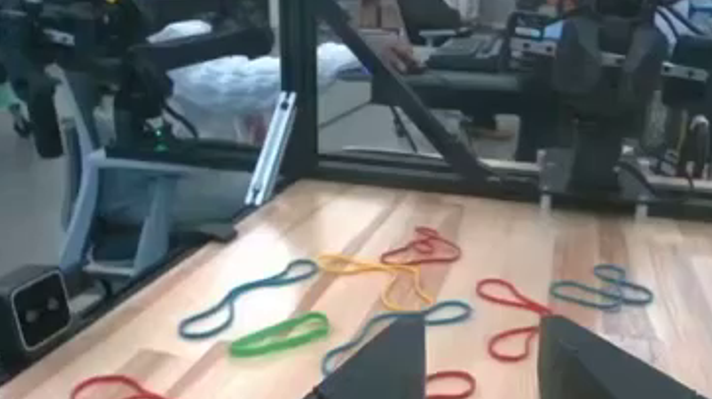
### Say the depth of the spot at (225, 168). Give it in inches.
33.6 inches

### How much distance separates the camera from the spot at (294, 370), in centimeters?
42.0 centimeters

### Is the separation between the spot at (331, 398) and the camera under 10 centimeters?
Yes

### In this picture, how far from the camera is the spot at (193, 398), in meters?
0.394 meters

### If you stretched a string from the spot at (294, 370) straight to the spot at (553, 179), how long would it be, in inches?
17.0 inches

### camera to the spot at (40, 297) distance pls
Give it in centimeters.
43.3 centimeters

